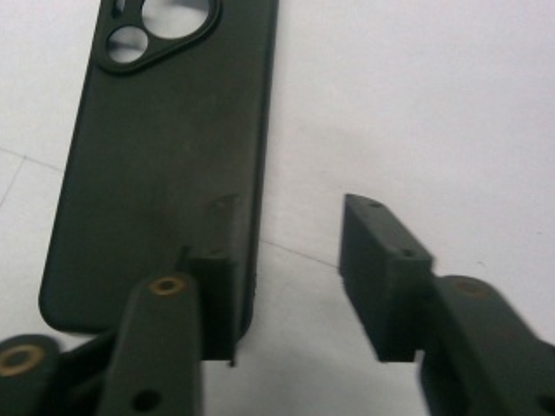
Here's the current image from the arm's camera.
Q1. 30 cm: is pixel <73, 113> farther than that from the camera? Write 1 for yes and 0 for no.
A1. 0

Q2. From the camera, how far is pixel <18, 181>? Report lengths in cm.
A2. 15.0 cm from the camera.

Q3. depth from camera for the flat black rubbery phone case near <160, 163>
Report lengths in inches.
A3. Around 5.7 in.

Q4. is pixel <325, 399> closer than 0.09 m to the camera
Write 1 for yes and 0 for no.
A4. 0

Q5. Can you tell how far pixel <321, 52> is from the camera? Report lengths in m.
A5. 0.160 m, roughly.

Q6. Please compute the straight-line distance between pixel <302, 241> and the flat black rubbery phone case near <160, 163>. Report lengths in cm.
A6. They're about 6.2 cm apart.

